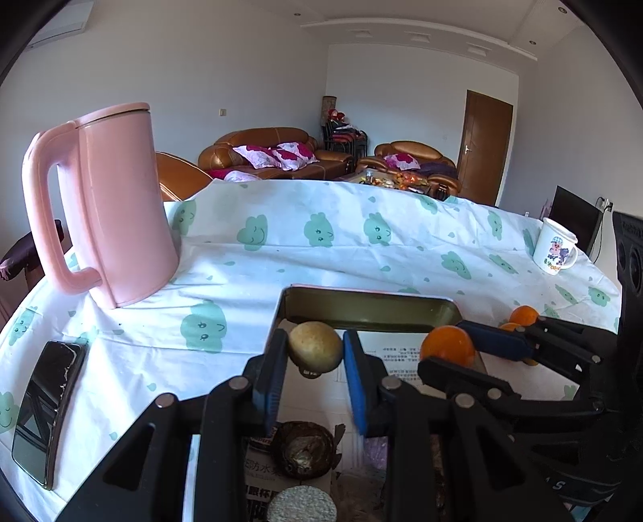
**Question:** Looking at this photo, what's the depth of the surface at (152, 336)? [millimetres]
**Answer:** 187 millimetres.

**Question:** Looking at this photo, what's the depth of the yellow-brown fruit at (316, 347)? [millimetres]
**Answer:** 105 millimetres.

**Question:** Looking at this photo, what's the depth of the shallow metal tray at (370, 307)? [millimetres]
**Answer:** 204 millimetres.

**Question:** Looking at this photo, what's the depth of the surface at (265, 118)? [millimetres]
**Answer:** 2812 millimetres.

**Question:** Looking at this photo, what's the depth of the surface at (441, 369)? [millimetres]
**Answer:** 108 millimetres.

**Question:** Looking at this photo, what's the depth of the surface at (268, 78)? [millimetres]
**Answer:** 2508 millimetres.

